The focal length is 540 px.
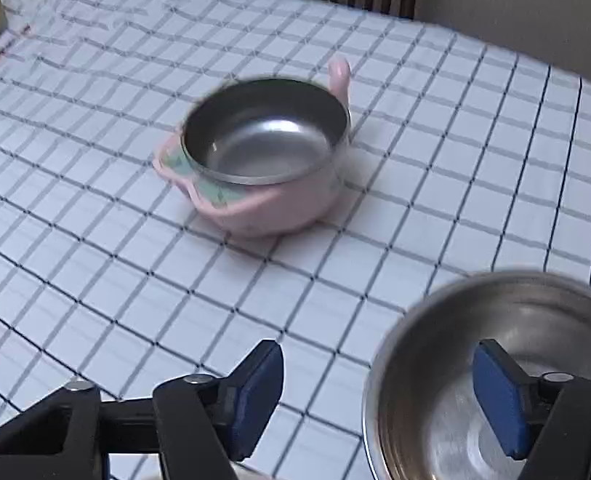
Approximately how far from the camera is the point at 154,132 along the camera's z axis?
0.50m

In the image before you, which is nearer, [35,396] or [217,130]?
[35,396]

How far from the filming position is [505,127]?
1.541ft

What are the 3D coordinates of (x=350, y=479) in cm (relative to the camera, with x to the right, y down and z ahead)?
(2.8, 13.9, 29.2)

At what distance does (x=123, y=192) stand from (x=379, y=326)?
0.807ft

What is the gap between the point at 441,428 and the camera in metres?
0.30

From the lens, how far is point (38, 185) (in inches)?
18.36

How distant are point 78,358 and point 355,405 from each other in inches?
7.59

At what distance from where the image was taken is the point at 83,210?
0.44 meters

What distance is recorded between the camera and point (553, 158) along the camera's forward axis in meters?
0.44

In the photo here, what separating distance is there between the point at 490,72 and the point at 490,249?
23.8 centimetres

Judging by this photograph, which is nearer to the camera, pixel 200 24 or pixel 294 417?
pixel 294 417

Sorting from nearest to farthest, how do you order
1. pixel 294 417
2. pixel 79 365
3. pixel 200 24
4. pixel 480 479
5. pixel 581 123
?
pixel 480 479 < pixel 294 417 < pixel 79 365 < pixel 581 123 < pixel 200 24

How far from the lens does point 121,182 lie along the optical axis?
0.46 meters

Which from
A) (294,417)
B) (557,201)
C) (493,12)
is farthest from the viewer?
(493,12)

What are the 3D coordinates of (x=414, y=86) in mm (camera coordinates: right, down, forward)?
(116, -153, 515)

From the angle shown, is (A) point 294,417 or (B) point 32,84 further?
(B) point 32,84

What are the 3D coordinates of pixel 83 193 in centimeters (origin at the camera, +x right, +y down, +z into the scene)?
(-18.8, -3.9, 45.4)

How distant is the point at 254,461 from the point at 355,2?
1.15 meters

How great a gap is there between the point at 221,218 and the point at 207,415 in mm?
262

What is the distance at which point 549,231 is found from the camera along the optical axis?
0.39 meters

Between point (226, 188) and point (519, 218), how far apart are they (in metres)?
0.23

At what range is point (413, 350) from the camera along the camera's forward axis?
0.30m
